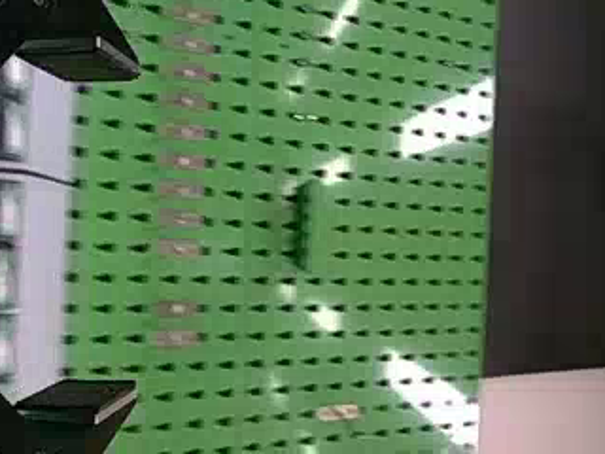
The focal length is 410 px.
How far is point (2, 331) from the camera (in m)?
0.482
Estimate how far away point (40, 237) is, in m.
0.543
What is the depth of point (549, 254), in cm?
99.7
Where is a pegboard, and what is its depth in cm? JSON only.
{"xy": [276, 214], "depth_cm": 73.5}
